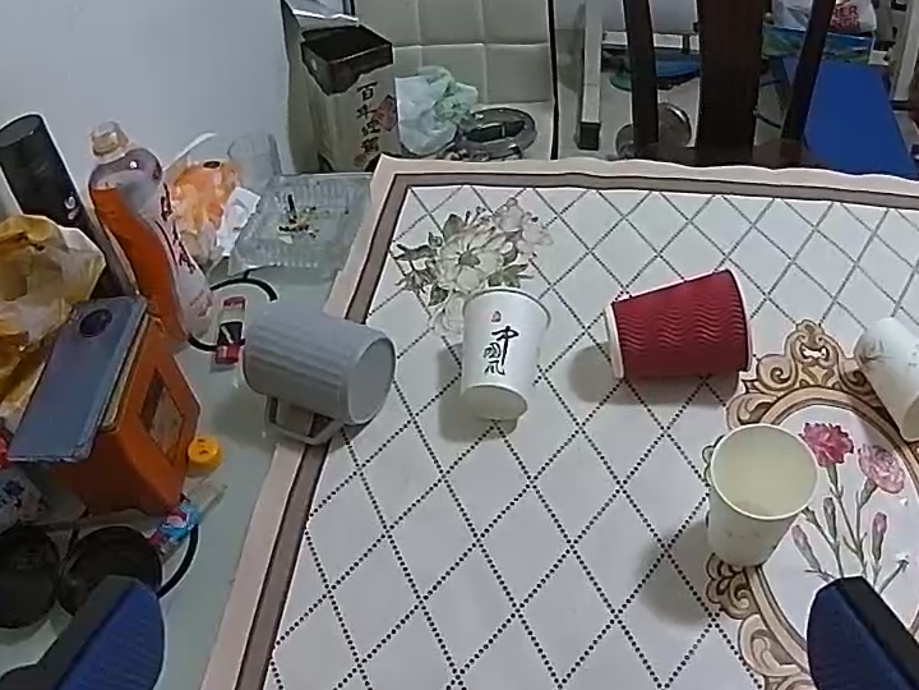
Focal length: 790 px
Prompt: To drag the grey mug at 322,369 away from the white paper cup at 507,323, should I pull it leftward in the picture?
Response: Yes.

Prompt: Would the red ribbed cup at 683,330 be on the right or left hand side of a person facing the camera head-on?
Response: Left.

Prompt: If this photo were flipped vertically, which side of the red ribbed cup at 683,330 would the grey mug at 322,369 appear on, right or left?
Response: Left.

